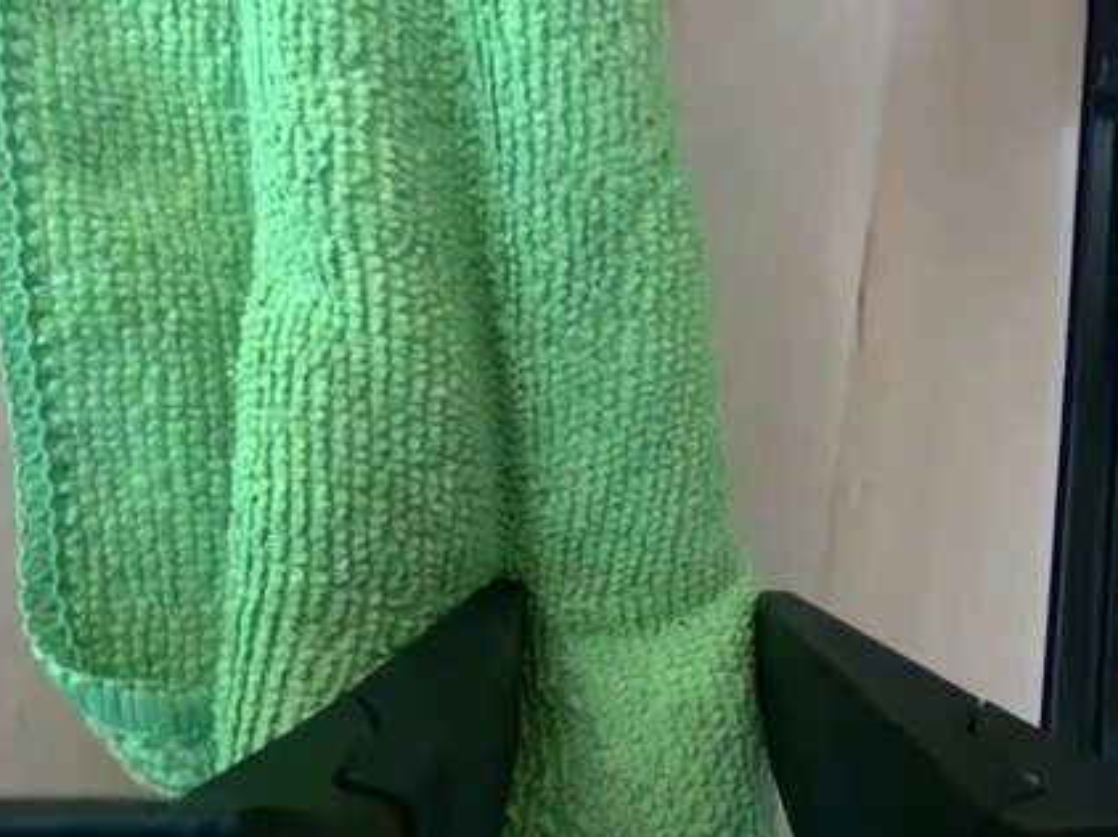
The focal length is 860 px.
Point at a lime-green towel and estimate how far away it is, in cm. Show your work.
Position in the image: (337, 213)
Edge pixels: (21, 513), (719, 434)
Size in pixels = √((719 − 21)² + (513 − 434)²) = 702 px
Actual size ≈ 8.1 cm
Depth = focal length × actual size / size in pixels = 860 × 8.1 / 702 = 9.9 cm
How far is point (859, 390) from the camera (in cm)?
14.6
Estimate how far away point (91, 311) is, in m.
0.10
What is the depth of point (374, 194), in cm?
9.8
